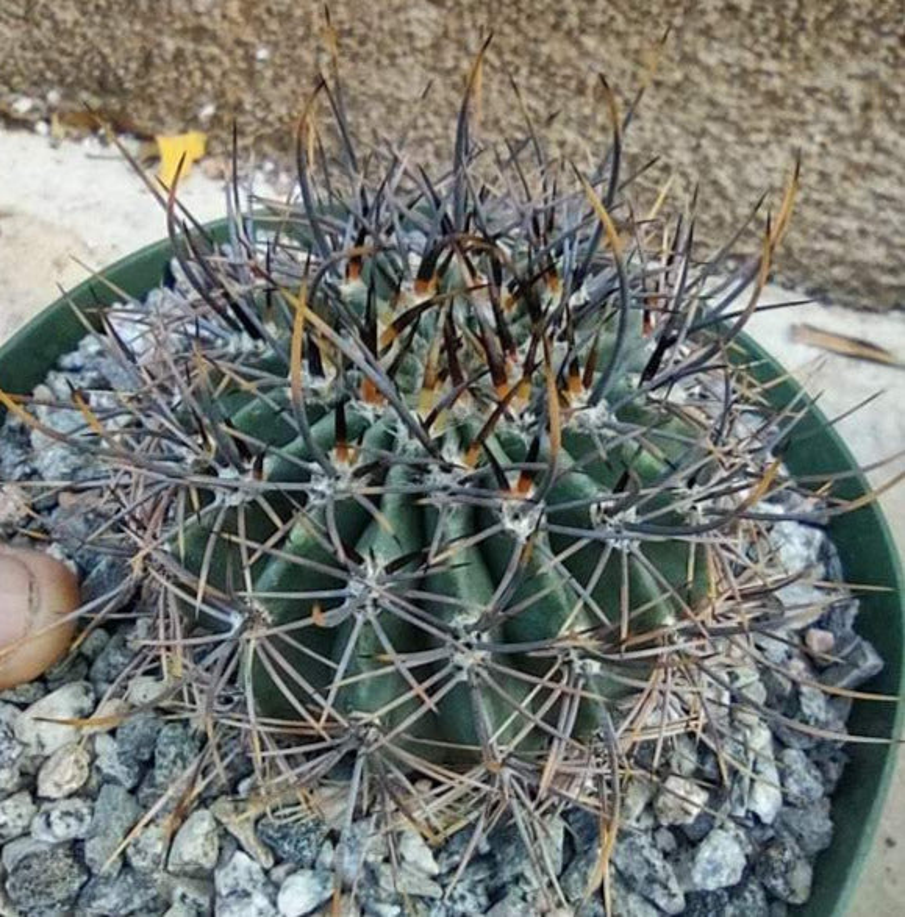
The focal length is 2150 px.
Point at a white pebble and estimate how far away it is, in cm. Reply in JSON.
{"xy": [50, 711], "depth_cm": 32.0}
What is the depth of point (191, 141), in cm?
45.1
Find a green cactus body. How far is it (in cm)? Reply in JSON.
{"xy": [449, 522], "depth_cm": 27.2}
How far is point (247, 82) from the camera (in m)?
0.441
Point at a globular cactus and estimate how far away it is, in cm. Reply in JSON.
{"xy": [446, 470], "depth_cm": 27.1}
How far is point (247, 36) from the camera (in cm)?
43.1
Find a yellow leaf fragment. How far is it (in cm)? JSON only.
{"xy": [178, 153], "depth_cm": 45.0}
